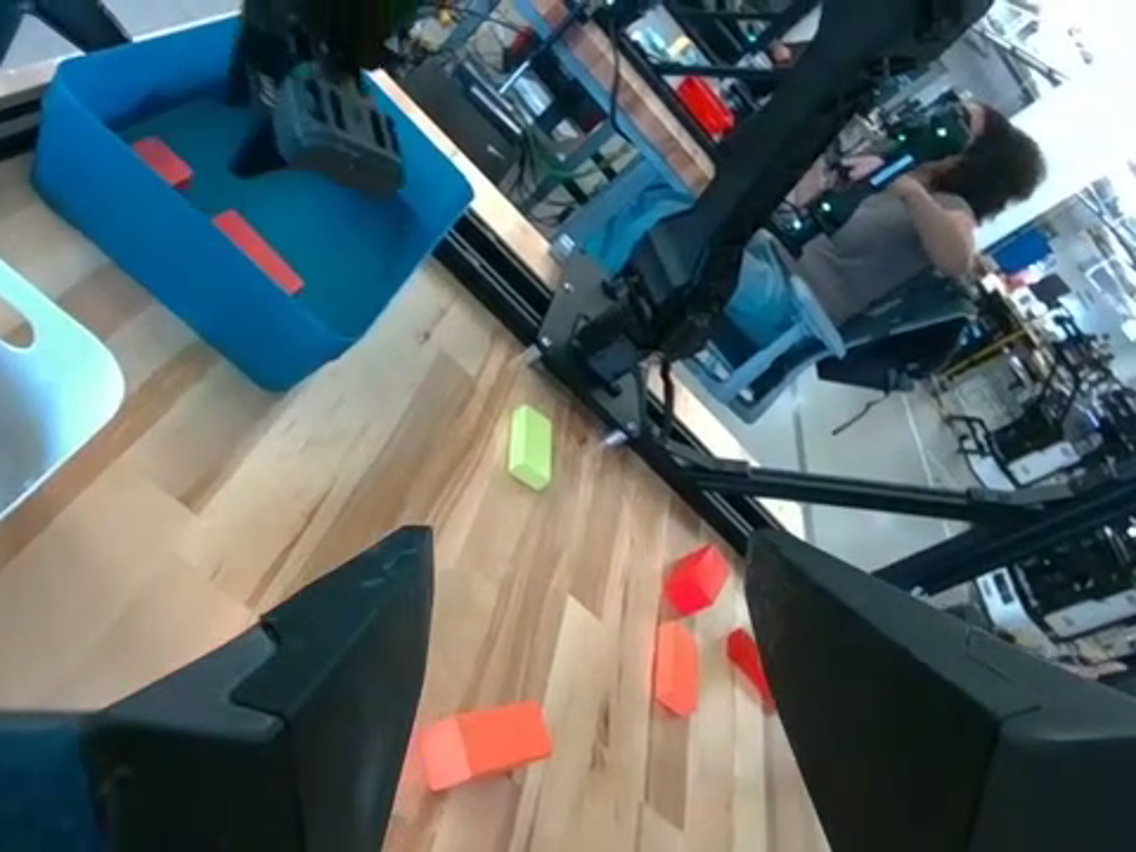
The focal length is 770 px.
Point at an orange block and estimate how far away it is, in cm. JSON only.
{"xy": [479, 744], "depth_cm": 36.9}
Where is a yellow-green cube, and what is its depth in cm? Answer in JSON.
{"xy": [526, 424], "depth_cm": 57.8}
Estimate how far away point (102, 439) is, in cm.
34.4
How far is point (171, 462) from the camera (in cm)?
36.4
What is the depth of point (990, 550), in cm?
67.9
